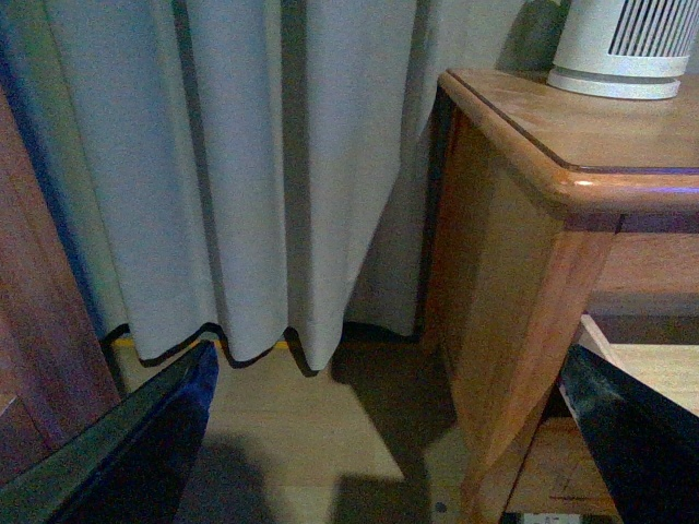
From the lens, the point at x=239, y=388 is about 78.2cm away.
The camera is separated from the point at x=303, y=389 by 78.2cm.
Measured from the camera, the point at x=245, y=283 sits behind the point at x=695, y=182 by 42.6cm.
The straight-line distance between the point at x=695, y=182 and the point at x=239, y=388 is 71.3cm.
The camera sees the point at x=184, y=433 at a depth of 8.5cm.
